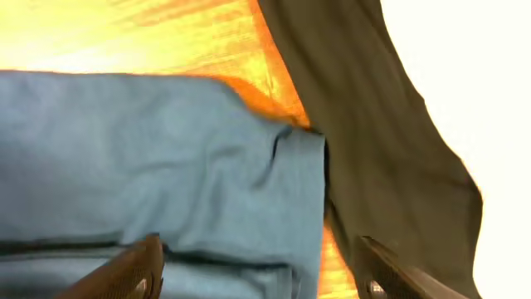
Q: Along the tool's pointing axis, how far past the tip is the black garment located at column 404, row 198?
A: 0.104 meters
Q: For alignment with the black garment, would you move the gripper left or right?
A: Right
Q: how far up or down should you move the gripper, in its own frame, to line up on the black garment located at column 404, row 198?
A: Down 0.052 meters
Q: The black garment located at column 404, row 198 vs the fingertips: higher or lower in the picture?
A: Higher
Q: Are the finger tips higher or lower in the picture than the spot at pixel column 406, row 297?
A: Higher
